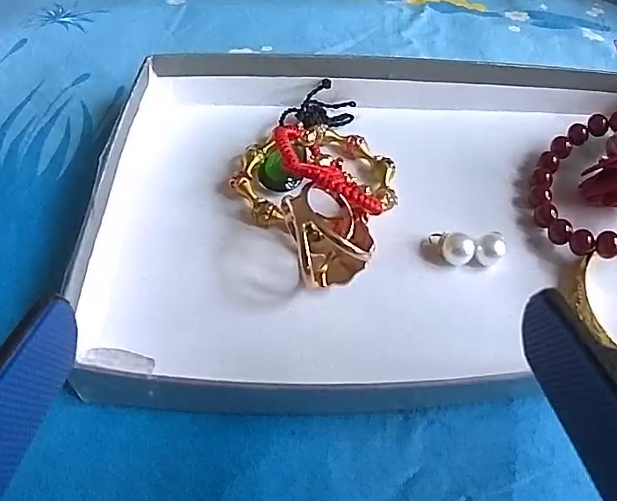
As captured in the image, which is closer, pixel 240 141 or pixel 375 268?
pixel 375 268

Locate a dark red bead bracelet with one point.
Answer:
(606, 189)

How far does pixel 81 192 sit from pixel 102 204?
1.91 inches

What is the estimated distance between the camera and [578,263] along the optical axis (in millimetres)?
224

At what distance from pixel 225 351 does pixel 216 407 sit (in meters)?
0.025

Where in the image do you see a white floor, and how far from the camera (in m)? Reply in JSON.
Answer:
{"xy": [197, 307], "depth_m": 0.204}

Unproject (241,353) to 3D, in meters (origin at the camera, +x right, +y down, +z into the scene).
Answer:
(-0.024, 0.038, 0.194)

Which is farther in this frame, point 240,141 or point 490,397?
point 240,141

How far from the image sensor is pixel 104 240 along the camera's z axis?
0.199 m

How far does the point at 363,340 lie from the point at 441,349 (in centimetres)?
2.9

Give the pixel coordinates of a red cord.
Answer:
(352, 194)

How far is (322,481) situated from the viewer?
6.69 inches

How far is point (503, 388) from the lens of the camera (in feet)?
0.560

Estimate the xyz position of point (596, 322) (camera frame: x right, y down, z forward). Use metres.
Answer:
(0.116, 0.034, 0.198)

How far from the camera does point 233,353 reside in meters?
0.194

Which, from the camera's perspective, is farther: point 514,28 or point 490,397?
point 514,28

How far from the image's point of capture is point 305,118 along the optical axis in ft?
0.860

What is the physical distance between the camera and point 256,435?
0.178 meters

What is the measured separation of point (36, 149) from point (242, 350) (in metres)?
0.155

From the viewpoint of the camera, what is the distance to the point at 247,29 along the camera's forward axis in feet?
1.047
